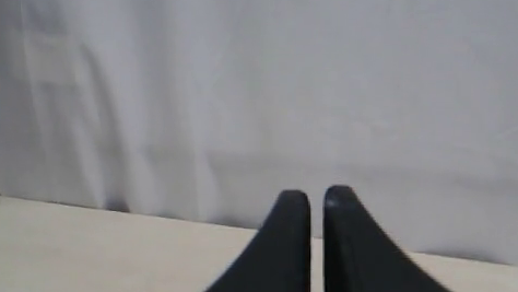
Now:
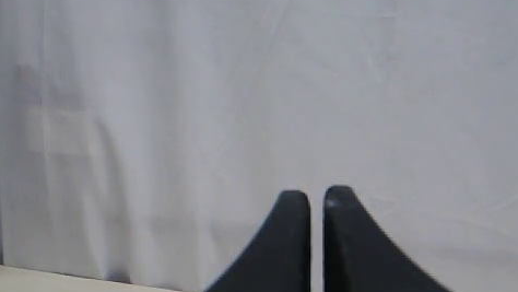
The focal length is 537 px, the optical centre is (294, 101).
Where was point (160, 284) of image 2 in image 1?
[158, 213]
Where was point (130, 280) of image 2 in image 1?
[128, 209]
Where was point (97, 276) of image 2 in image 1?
[94, 204]
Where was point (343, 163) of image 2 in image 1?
[343, 91]
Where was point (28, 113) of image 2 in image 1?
[10, 39]
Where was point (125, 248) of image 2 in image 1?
[120, 178]
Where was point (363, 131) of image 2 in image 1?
[364, 57]
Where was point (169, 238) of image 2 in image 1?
[165, 168]
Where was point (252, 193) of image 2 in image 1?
[249, 122]
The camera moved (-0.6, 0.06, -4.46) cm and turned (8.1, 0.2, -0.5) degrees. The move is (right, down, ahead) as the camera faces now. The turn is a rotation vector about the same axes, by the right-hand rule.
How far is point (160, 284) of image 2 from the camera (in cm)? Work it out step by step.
Same point in image 1: (158, 213)
Lens distortion: small
Without the rotation = (158, 213) rotated by (-8.1, -0.2, 0.5) degrees = (149, 294)
Shift in x = 149 - 160 = -11 px
Pixels from centre = 149 - 294 = -145 px
Depth = (focal length × move right - pixels from centre × move ahead) / shift = (537 × (-0.6) - (-145) × (-4.46)) / (-11) = (-322.2 - 646.7) / (-11) = -968.9 / (-11) = 88.1 cm
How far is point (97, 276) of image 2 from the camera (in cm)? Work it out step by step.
Same point in image 1: (94, 204)
Lens distortion: small
Without the rotation = (94, 204) rotated by (-8.1, -0.2, 0.5) degrees = (83, 284)
Shift in x = 83 - 97 = -14 px
Pixels from centre = 83 - 294 = -211 px
Depth = (focal length × move right - pixels from centre × move ahead) / shift = (537 × (-0.6) - (-211) × (-4.46)) / (-14) = (-322.2 - 941.06) / (-14) = -1263.26 / (-14) = 90.2 cm
